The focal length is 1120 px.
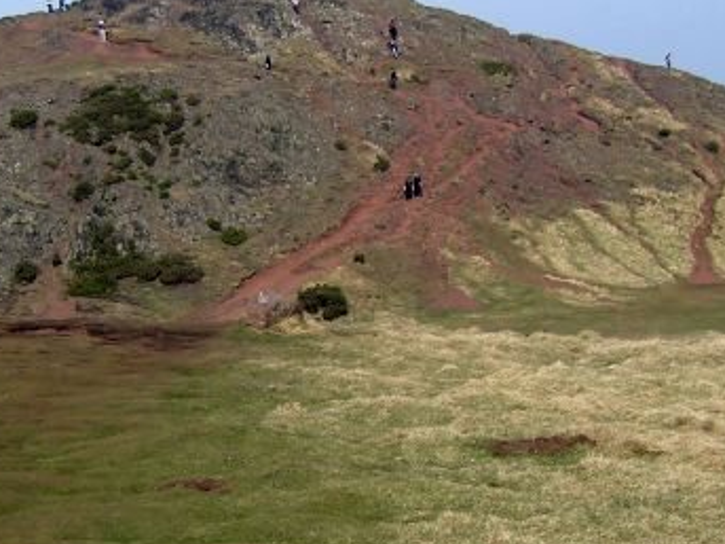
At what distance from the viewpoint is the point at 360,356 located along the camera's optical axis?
6655cm

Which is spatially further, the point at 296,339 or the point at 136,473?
the point at 296,339

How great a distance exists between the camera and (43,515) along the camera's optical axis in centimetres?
3544

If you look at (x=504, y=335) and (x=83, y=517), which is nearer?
(x=83, y=517)

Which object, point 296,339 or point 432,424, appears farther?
point 296,339

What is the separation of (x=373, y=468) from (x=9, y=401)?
18.7 meters

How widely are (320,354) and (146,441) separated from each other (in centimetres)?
2308

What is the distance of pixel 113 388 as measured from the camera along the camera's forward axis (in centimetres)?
5548

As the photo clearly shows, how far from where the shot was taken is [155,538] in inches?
1335

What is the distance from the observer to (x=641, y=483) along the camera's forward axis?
130ft

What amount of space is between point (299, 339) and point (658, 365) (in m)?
23.0

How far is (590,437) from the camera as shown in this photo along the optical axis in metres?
45.4

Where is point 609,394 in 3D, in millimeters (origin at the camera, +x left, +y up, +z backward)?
(-11539, -5726, -53454)

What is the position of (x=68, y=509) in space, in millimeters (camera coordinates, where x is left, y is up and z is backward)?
(9569, -7707, -36404)

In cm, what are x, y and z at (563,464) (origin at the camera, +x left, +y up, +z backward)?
(-753, -723, -4301)

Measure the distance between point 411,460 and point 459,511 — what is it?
7185mm

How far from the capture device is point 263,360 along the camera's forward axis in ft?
210

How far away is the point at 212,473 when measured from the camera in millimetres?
41636

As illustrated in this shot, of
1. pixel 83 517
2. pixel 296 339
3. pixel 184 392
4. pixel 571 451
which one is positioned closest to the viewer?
pixel 83 517

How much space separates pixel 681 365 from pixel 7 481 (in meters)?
37.0

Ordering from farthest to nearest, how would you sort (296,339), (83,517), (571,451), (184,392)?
(296,339), (184,392), (571,451), (83,517)

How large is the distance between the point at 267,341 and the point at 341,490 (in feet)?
108

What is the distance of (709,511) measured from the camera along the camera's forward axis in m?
36.4
